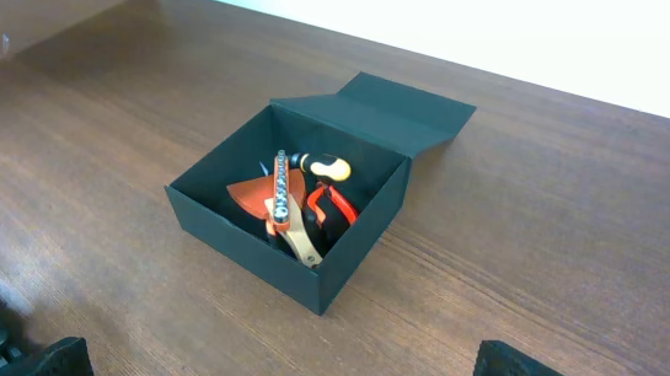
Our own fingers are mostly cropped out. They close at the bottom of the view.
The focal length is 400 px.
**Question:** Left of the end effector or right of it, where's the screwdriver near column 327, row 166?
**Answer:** Right, I think.

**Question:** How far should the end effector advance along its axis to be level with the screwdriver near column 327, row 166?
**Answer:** Still 39.6 centimetres.

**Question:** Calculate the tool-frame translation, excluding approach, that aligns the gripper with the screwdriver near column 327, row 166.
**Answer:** Move 5.3 centimetres right and 7.9 centimetres down.

